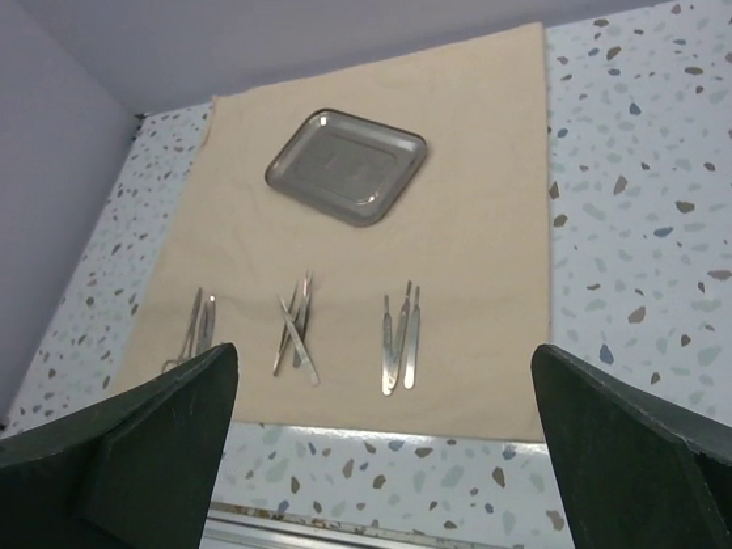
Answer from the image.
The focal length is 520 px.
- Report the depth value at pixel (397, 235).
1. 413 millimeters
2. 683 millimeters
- 2.
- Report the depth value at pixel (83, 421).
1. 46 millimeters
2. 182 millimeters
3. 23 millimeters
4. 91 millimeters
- 4.
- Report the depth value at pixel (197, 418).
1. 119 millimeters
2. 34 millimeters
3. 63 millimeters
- 1.
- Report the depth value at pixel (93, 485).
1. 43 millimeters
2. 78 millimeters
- 2.
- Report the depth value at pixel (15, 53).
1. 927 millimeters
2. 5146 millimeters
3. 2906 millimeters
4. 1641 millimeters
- 1.
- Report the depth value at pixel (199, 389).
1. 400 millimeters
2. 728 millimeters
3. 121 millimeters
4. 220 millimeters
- 3.
